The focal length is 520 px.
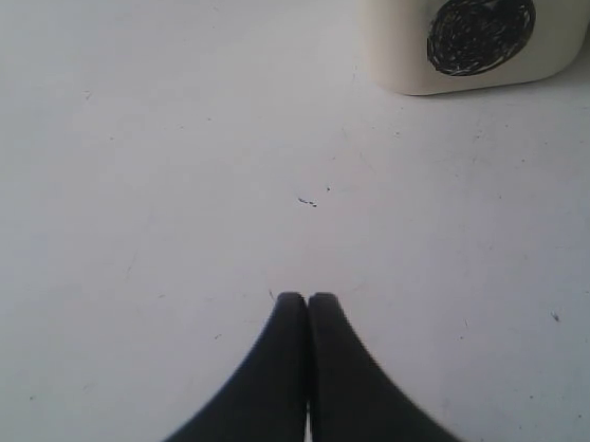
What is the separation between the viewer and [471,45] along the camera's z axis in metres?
0.33

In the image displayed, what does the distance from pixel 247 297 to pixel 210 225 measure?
0.06 meters

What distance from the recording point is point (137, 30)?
0.52m

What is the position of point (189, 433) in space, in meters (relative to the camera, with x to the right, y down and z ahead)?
(-0.013, 0.027, 0.069)

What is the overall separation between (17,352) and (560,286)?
276mm

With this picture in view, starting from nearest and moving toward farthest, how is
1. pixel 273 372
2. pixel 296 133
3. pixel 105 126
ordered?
1. pixel 273 372
2. pixel 296 133
3. pixel 105 126

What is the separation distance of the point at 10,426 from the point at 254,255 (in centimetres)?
14.1

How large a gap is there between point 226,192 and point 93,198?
0.308ft

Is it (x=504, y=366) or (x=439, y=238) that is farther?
(x=439, y=238)

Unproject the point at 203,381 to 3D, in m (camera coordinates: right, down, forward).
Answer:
(-0.043, 0.075, 0.250)

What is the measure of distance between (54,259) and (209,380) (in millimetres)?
137

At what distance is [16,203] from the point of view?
36.3cm

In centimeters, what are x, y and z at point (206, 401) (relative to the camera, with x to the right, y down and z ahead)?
(-4.0, 8.2, 24.4)

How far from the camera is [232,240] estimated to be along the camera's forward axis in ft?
1.01

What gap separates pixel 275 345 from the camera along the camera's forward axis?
0.09 meters

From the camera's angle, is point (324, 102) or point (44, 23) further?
point (44, 23)

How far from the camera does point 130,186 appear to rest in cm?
35.7

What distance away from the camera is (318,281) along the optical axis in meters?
0.28

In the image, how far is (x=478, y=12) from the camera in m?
0.31

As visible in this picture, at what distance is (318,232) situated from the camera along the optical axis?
0.988ft

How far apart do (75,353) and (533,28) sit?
1.068 feet

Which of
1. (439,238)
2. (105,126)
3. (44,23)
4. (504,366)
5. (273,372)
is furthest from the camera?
(44,23)

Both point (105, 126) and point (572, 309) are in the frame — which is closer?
point (572, 309)
